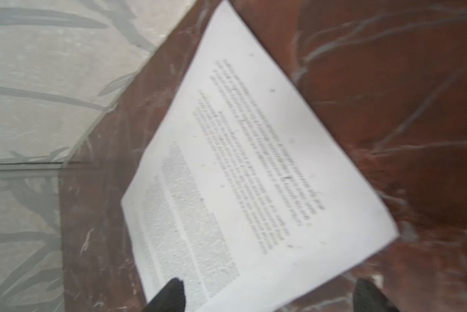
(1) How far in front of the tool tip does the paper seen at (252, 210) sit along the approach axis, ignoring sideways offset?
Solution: about 8.0 centimeters
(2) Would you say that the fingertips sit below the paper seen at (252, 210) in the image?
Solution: yes
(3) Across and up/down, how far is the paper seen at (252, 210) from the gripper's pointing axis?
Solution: 0.8 centimeters left, 2.8 centimeters down
